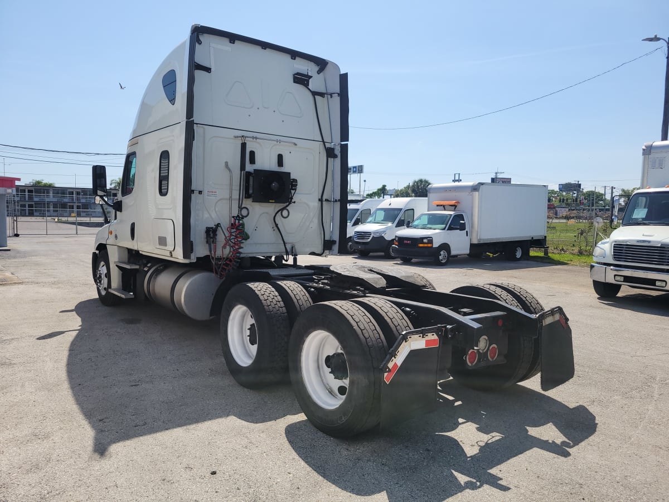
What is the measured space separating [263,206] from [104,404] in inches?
131

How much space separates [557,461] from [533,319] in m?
1.13

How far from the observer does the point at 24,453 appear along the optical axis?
3.60 meters

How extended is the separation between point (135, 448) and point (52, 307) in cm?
624

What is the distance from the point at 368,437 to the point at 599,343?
455 cm

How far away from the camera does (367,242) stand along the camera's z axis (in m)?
20.5

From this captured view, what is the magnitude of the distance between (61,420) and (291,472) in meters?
2.09

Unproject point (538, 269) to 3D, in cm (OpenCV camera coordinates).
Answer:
(675, 62, 1697)

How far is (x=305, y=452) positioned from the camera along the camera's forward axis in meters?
3.69

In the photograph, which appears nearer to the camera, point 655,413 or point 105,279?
point 655,413

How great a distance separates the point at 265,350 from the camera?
4711 millimetres

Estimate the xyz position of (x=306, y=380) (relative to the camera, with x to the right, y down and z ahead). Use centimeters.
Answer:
(-23, 106, 423)

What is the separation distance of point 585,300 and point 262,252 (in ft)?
23.8

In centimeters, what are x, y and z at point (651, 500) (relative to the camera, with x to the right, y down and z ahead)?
(193, 152, 313)

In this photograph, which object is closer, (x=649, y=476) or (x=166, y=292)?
(x=649, y=476)

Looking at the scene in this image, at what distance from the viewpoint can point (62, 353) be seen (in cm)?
607

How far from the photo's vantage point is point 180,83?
6273mm

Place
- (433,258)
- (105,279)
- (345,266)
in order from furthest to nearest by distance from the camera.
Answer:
1. (433,258)
2. (105,279)
3. (345,266)

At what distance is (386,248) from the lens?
20.5 metres

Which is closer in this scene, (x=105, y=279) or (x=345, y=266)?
(x=345, y=266)

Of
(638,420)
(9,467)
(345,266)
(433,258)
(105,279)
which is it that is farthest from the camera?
(433,258)

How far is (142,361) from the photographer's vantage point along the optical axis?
5.88 metres

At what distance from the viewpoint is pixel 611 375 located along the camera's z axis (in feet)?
18.4
